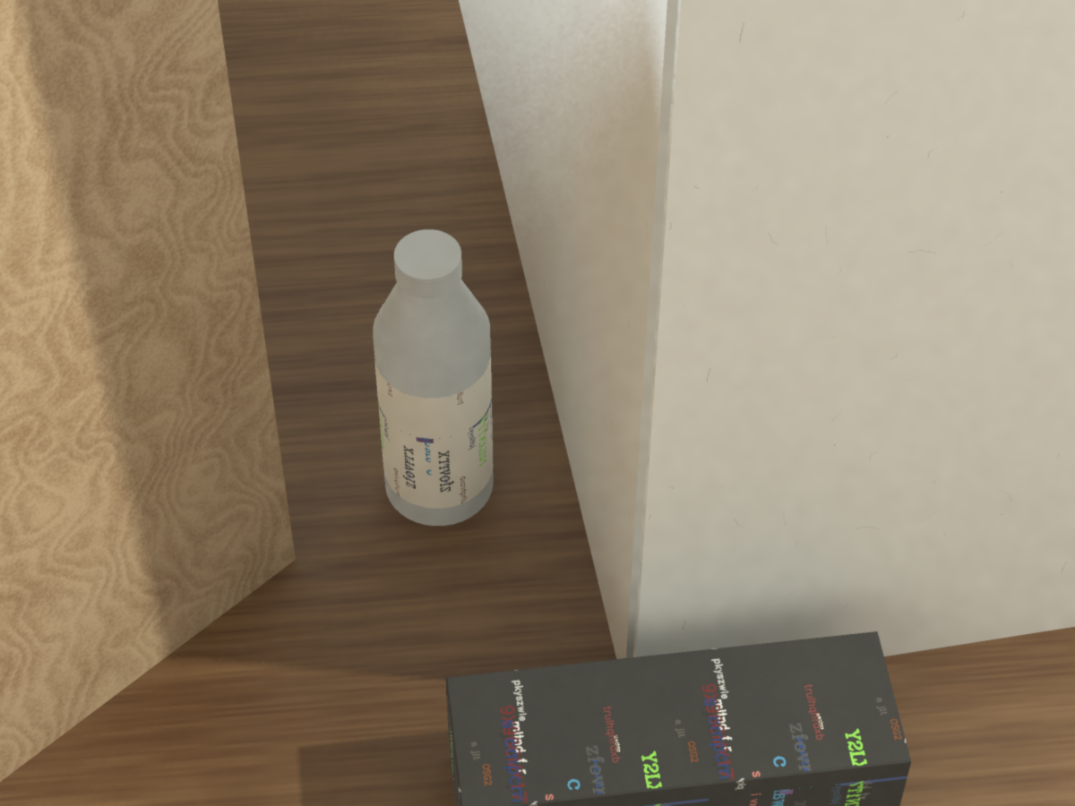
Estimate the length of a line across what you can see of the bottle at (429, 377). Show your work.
Physical span ≈ 5.3 cm
Edge pixels: (376, 379), (490, 375)
Span in the image = √((490 − 376)² + (379 − 375)²) = 114 px
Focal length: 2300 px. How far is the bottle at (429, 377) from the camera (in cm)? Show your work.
Distance from the camera = focal length × physical span ÷ span in the image = 2300 × 5.3 ÷ 114 = 106.9 cm
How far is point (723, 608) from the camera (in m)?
1.036
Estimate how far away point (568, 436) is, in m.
1.157
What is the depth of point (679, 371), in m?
0.895
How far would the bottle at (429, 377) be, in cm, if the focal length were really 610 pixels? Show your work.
Distance from the camera = focal length × physical span ÷ span in the image = 610 × 5.3 ÷ 114 = 28.4 cm
